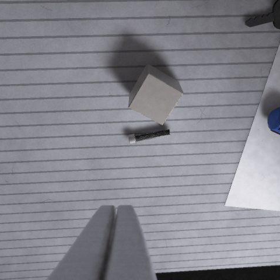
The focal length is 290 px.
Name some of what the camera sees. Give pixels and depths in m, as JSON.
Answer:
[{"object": "cube", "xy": [155, 94], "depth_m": 0.208}, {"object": "bolt", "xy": [146, 136], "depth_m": 0.248}]

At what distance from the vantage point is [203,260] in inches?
12.94

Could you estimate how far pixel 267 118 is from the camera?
0.809 feet

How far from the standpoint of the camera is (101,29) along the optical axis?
0.215 meters

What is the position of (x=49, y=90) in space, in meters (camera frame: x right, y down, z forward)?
(-0.071, -0.039, 0.237)

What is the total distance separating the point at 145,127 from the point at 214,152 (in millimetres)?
67

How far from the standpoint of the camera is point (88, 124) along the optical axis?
0.250 meters

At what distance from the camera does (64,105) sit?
0.243 metres

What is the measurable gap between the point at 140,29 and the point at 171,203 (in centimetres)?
16.6

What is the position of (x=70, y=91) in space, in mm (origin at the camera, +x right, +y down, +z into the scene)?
(-55, -38, 237)

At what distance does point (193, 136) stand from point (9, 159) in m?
0.164

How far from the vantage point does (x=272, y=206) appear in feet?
0.957

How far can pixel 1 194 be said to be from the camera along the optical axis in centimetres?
28.3

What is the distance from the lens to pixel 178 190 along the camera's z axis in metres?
0.283
